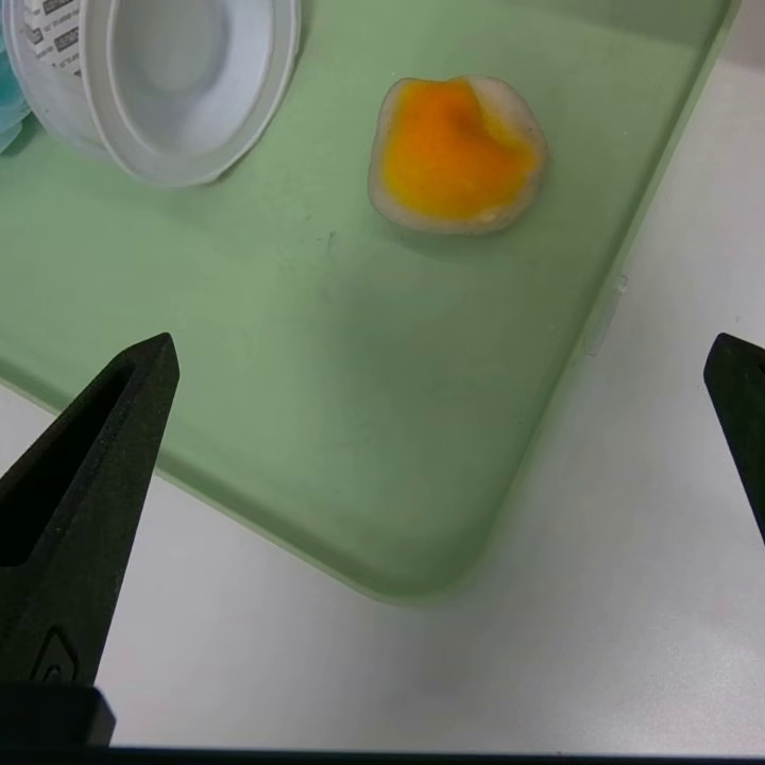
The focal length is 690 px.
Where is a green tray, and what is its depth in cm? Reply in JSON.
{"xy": [380, 341], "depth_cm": 26.5}
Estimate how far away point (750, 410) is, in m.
0.099
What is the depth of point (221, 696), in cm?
26.5
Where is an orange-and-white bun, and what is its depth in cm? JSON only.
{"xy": [461, 150], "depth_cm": 22.5}
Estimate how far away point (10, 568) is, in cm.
7.3
